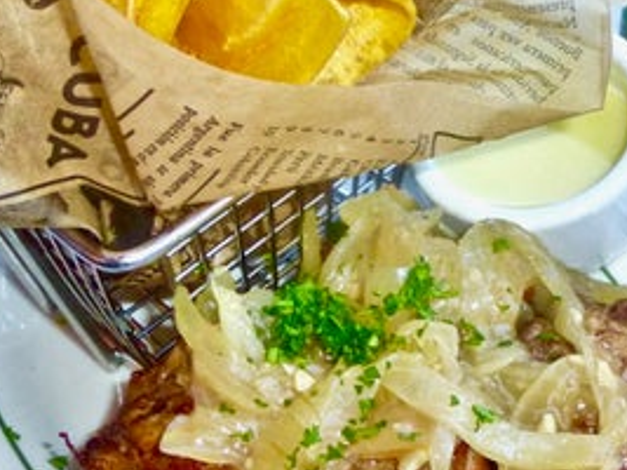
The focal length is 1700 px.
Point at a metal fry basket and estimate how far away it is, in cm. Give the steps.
Pixel: (172, 259)
Edge pixels: (31, 292), (398, 179)
Size in the image = √((398 − 31)² + (292 − 179)²) = 384 px
Real size ≈ 10.7 cm
Depth = focal length × real size / size in the image = 1700 × 10.7 / 384 = 47.4 cm
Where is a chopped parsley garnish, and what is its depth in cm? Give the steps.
Pixel: (344, 320)
Edge pixels: (266, 337), (449, 294)
Size in the image = √((449 − 266)² + (337 − 294)²) = 188 px
Real size ≈ 4.9 cm
Depth = focal length × real size / size in the image = 1700 × 4.9 / 188 = 44.3 cm
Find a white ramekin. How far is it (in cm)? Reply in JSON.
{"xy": [585, 210], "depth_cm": 49.0}
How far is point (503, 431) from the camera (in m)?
0.433
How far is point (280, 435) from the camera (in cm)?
43.7
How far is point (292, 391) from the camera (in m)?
0.442
